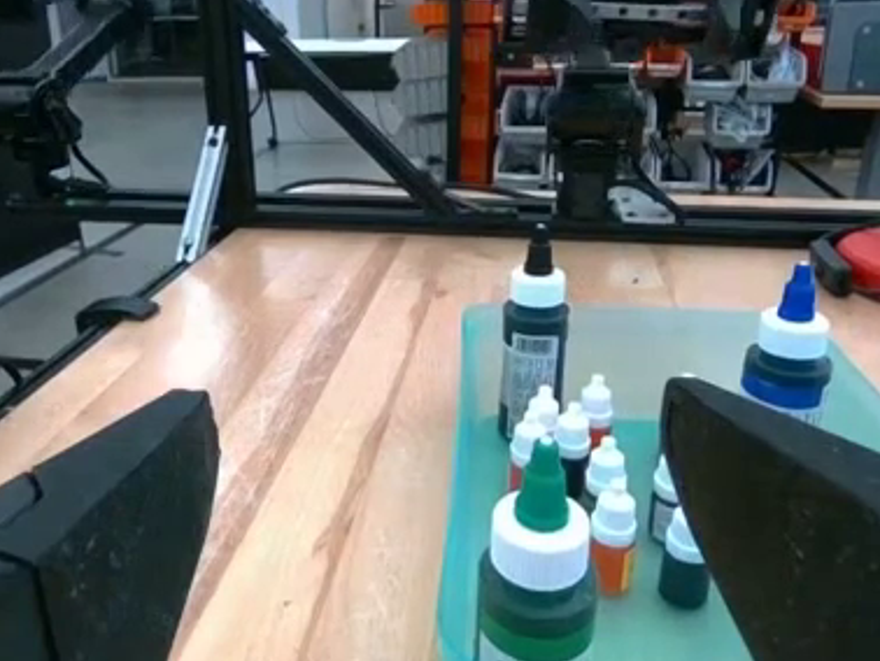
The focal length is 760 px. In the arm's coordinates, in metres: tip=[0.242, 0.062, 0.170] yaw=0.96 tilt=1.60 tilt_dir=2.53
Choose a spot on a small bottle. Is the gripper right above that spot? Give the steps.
Small bottle: pixel (613, 522)
Going straight down, the gripper lands: below the picture
Gap right in the picture ≈ 0.081 m
Gap up in the picture ≈ 0.152 m
Picture right, in the arm's axes = (cos(yaw), sin(yaw)) = (cos(0.96), sin(0.96)) = (0.574, 0.819)
Picture up, in the arm's axes = (-sin(yaw), cos(yaw)) = (-0.819, 0.574)
Move = gap right × picture right + gap up × picture up = 0.081 × (0.574, 0.819) + 0.152 × (-0.819, 0.574) = (-0.078, 0.154) m
New position = tip + move = (0.242, 0.062) + (-0.078, 0.154) = (0.164, 0.216) m
Distance to move = √((-0.078)² + 0.154²) = 0.173 m
Lined up (within 0.02 m)? 0.173 ≥ 0.02, so no
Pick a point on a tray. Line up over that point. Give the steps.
Tray: pixel (671, 650)
Going straight down, the gripper lands: below the picture
Gap right in the picture ≈ 0.096 m
Gap up in the picture ≈ 0.124 m
Picture right, in the arm's axes = (cos(yaw), sin(yaw)) = (cos(0.96), sin(0.96)) = (0.574, 0.819)
Picture up, in the arm's axes = (-sin(yaw), cos(yaw)) = (-0.819, 0.574)
Move = gap right × picture right + gap up × picture up = 0.096 × (0.574, 0.819) + 0.124 × (-0.819, 0.574) = (-0.046, 0.150) m
New position = tip + move = (0.242, 0.062) + (-0.046, 0.150) = (0.196, 0.212) m
Distance to move = √((-0.046)² + 0.150²) = 0.157 m
Already lined up (within 0.02 m)? 0.157 ≥ 0.02, so no
